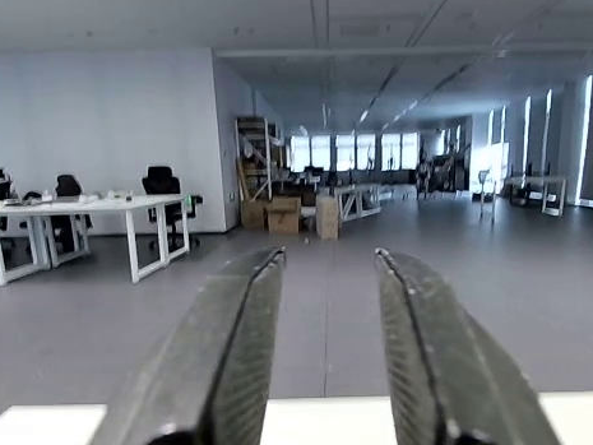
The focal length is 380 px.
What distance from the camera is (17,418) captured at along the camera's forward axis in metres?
0.503

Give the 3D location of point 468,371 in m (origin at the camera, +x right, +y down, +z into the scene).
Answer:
(0.026, 0.023, 0.055)

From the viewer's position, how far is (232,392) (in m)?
0.059

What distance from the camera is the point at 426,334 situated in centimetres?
6.1

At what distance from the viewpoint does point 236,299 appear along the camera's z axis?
0.225 feet

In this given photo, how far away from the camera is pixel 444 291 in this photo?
0.069m

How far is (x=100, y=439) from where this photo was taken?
51mm

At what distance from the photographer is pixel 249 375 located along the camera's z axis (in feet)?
0.216

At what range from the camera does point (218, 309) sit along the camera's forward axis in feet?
0.220

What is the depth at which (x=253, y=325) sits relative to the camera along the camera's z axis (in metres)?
0.069
